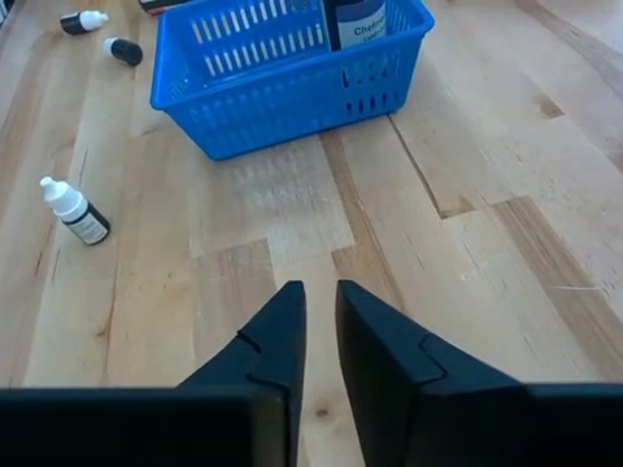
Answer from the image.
The white-capped bottle near column 75, row 212 would end up on which side, left or right, if the picture were turned through 360°?
left
Between saying the white-capped bottle near column 75, row 212 is on the photo's right and saying it is on the photo's left, which is the mistake, the first or the second?
the first
